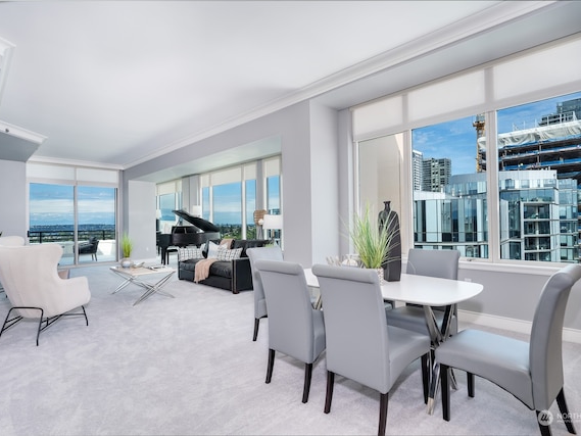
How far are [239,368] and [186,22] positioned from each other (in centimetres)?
307

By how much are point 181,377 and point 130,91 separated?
3.83 meters

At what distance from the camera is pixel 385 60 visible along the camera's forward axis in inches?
148

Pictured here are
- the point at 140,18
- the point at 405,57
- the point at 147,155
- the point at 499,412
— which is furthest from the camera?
the point at 147,155

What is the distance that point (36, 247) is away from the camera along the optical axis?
3.25 m

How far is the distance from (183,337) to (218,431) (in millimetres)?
1698

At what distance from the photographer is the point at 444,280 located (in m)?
2.68

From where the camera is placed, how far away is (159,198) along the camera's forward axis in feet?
39.6

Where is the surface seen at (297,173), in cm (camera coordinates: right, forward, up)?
(10, 486, 65)

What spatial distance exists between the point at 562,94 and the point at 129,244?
20.0 ft

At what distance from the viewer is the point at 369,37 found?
3349 millimetres

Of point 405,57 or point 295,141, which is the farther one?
point 295,141

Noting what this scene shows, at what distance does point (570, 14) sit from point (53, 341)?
18.6ft

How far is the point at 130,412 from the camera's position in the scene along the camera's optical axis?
209 centimetres

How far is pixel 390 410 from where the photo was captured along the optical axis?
2083mm

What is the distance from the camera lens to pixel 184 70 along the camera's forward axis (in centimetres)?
400

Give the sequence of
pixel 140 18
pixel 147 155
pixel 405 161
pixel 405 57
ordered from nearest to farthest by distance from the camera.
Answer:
pixel 140 18, pixel 405 57, pixel 405 161, pixel 147 155

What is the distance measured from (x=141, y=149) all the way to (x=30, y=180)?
10.9ft

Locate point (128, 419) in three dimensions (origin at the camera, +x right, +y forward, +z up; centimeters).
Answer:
(-98, 201, -122)

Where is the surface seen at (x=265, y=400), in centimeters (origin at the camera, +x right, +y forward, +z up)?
(-16, 221, -121)

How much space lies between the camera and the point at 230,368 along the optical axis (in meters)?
2.71

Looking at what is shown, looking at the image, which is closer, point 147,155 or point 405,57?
point 405,57

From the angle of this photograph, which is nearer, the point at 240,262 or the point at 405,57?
the point at 405,57
